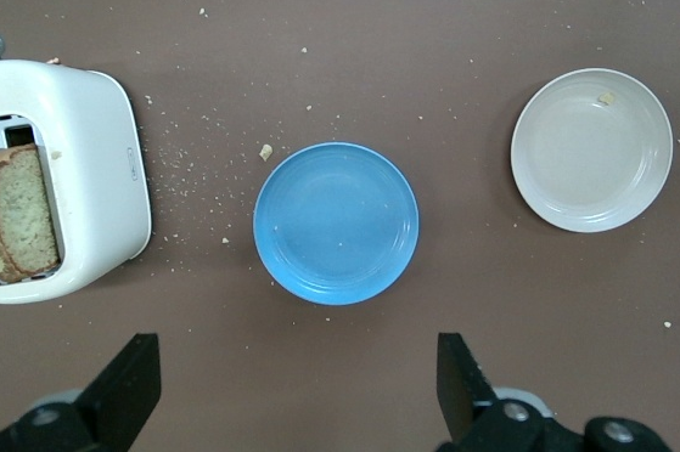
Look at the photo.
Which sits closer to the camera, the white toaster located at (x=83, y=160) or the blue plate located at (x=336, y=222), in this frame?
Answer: The white toaster
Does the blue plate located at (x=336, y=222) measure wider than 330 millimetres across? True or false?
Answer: False
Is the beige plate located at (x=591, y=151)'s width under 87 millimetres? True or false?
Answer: False
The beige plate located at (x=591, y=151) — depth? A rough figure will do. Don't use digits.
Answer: Five hundred seventy-three millimetres
